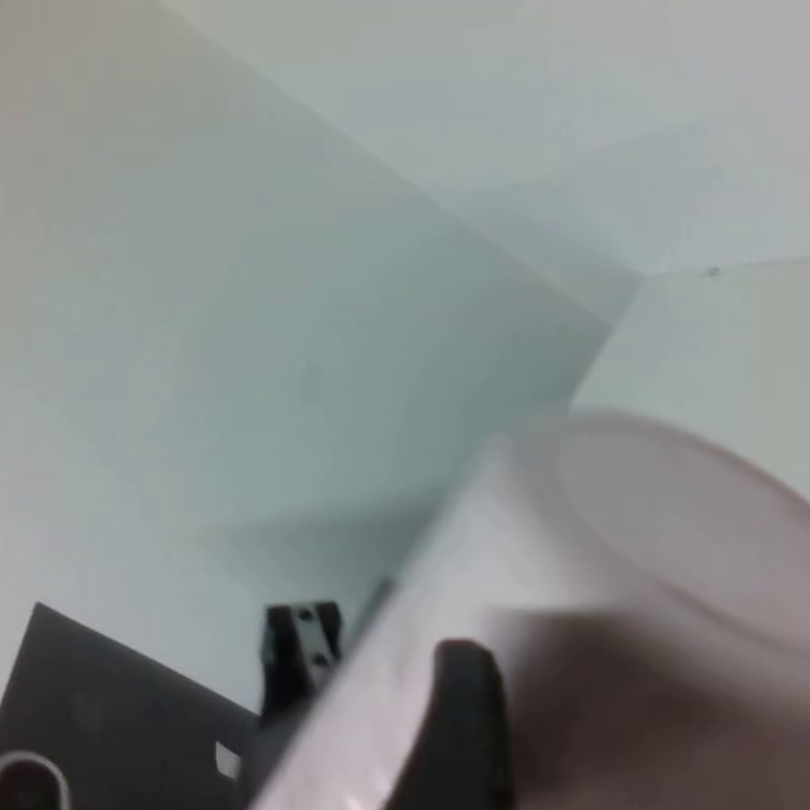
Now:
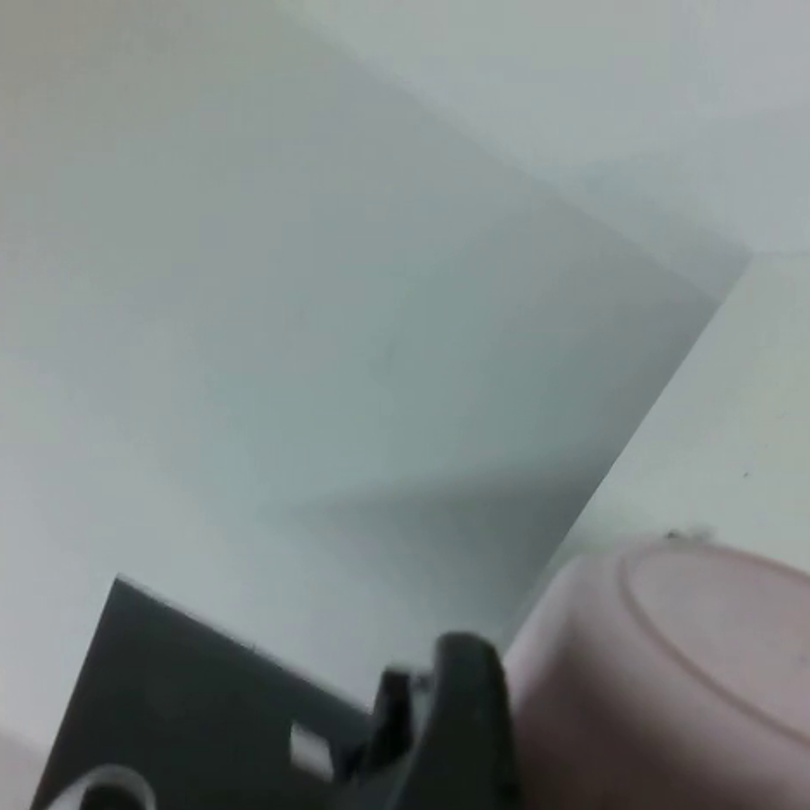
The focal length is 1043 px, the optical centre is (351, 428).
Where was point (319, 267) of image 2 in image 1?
[240, 289]
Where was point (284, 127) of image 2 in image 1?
[205, 155]
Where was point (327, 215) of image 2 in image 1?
[248, 240]
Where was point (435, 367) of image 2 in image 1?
[352, 386]
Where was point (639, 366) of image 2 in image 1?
[543, 383]
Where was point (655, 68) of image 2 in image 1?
[549, 100]
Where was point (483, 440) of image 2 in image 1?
[399, 456]
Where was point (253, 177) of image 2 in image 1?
[175, 203]
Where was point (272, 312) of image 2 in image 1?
[194, 333]
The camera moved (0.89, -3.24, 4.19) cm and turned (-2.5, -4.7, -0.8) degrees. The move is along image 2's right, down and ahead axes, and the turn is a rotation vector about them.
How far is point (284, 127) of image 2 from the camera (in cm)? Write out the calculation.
Same point in image 1: (205, 155)
Lens distortion: small
With the camera's turn undone = (205, 155) rotated by (2.5, 4.7, 0.8) degrees = (294, 107)
Shift in y = 107 - 127 = -20 px
Pixels from centre = 107 - 428 = -321 px
Depth = (focal length · move down - pixels from centre · move ahead) / shift = (1043 · (-3.24) - (-321) · 4.19) / (-20) = (-3379.32 - (-1344.99)) / (-20) = -2034.33 / (-20) = 101.7 cm
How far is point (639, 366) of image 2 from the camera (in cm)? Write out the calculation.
Same point in image 1: (543, 383)
Lens distortion: small
With the camera's turn undone = (543, 383) rotated by (2.5, 4.7, 0.8) degrees = (635, 339)
Shift in y = 339 - 366 = -27 px
Pixels from centre = 339 - 428 = -89 px
Depth = (focal length · move down - pixels from centre · move ahead) / shift = (1043 · (-3.24) - (-89) · 4.19) / (-27) = (-3379.32 - (-372.91)) / (-27) = -3006.41 / (-27) = 111.3 cm
